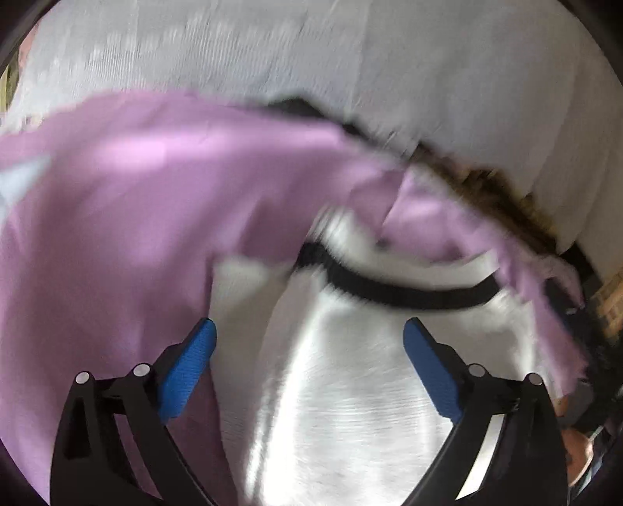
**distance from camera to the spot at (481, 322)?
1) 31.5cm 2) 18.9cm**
2

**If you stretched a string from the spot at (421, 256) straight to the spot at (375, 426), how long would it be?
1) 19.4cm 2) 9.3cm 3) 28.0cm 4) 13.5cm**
1

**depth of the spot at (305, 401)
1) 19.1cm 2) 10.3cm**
2

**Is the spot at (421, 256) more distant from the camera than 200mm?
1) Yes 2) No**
1

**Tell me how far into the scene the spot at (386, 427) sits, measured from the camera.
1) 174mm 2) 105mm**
2

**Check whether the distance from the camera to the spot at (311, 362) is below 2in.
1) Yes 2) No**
2

